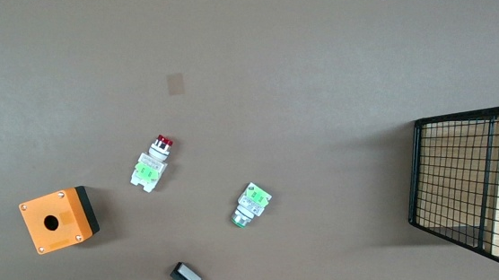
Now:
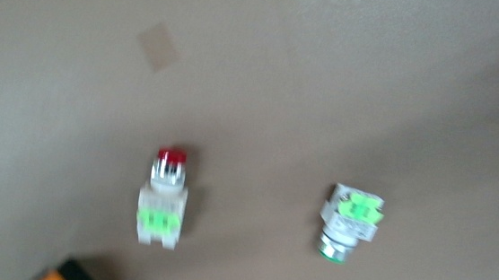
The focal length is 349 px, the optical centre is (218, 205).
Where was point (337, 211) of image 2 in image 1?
[245, 194]
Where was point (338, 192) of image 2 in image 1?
[249, 185]
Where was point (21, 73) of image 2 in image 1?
[99, 74]
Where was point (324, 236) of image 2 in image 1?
[236, 210]
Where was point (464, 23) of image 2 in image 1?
[326, 118]
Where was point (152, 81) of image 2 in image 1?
[166, 99]
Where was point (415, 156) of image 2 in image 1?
[295, 180]
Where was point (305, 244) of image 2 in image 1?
[225, 216]
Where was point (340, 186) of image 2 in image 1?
[251, 183]
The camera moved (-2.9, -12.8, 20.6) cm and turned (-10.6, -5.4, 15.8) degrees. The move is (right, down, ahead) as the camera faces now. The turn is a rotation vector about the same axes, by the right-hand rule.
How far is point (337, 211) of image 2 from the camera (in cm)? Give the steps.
Match in image 1: (245, 194)
Lens distortion: small
Corrected for the turn = (245, 194) rotated by (10.6, 5.4, -15.8) degrees = (266, 117)
Shift in y = 117 - 211 = -94 px
Pixels from centre = 117 - 205 = -88 px
Depth = (focal length * move down - pixels from centre * move ahead) / shift = (349 * (-12.8) - (-88) * 20.6) / (-94) = (-4467.2 - (-1812.8)) / (-94) = -2654.4 / (-94) = 28.2 cm
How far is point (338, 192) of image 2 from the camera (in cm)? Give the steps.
Match in image 1: (249, 185)
Lens distortion: small
Corrected for the turn = (249, 185) rotated by (10.6, 5.4, -15.8) degrees = (268, 106)
Shift in y = 106 - 192 = -86 px
Pixels from centre = 106 - 205 = -99 px
Depth = (focal length * move down - pixels from centre * move ahead) / shift = (349 * (-12.8) - (-99) * 20.6) / (-86) = (-4467.2 - (-2039.4)) / (-86) = -2427.8 / (-86) = 28.2 cm
